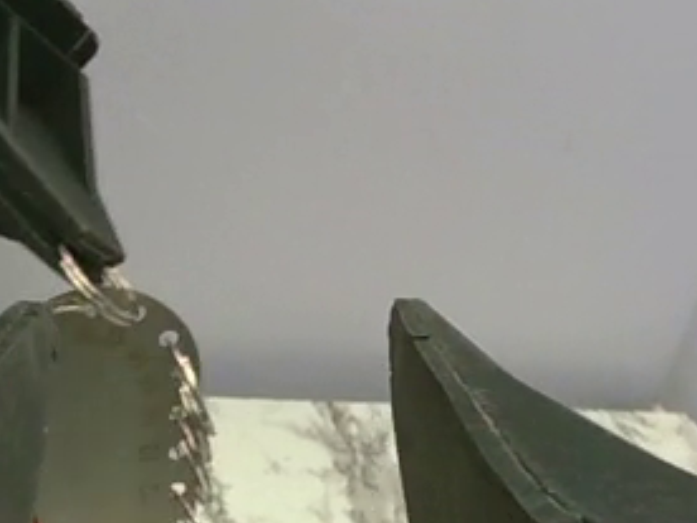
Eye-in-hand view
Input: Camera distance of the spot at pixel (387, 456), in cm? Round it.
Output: 78
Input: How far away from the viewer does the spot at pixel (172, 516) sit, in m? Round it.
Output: 0.21
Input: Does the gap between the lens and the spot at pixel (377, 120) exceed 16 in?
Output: Yes.
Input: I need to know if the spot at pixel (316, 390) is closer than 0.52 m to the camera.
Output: No.
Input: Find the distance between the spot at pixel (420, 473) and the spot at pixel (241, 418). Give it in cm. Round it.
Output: 67
